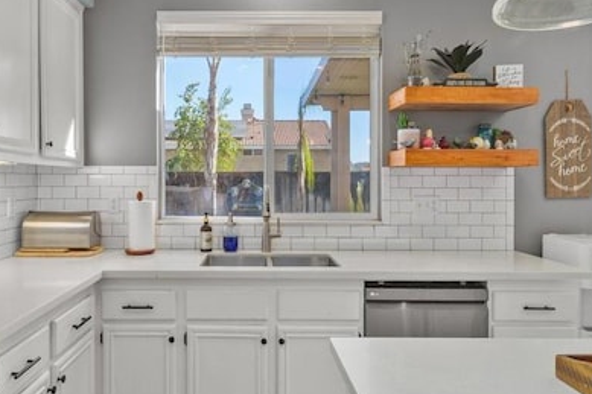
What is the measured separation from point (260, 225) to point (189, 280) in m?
0.76

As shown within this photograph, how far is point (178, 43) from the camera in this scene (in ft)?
10.3

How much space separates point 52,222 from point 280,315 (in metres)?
1.34

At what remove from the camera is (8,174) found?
2778mm

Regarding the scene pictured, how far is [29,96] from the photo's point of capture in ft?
7.77

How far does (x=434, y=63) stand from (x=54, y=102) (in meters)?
2.15

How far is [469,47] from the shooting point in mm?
3070

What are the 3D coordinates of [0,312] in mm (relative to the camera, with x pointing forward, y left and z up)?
(1678, 930, -363)

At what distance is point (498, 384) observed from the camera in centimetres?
112

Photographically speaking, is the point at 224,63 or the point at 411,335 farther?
the point at 224,63

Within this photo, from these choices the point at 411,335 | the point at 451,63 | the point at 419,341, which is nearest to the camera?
the point at 419,341

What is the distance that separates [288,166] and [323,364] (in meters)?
1.22

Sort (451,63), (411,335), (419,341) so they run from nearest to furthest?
1. (419,341)
2. (411,335)
3. (451,63)

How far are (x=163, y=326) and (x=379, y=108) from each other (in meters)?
1.75

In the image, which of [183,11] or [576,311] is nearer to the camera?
[576,311]

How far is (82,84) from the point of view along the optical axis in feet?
10.1

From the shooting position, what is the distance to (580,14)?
141 centimetres

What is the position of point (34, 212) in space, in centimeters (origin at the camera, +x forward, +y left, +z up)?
(297, 147, -8)

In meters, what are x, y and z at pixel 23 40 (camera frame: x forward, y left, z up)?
(2.28, 1.20, 0.69)

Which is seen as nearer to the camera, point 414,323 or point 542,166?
point 414,323

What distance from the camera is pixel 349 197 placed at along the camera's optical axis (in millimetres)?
3297

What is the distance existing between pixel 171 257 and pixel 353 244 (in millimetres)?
1072

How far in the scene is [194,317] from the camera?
255 cm
